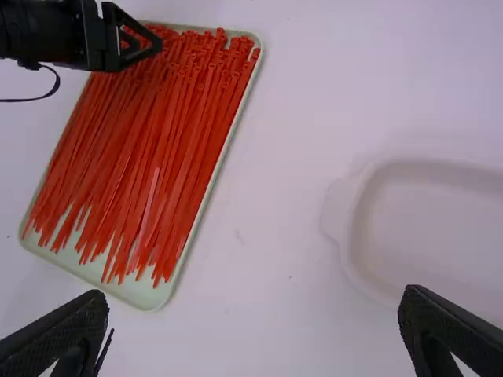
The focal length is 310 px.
[INFO] left or right from the fingertips to the white dish at (427, 225): Right.
[INFO] the white dish at (427, 225) offset from the jaw tips along pointing direction: 0.188 metres.
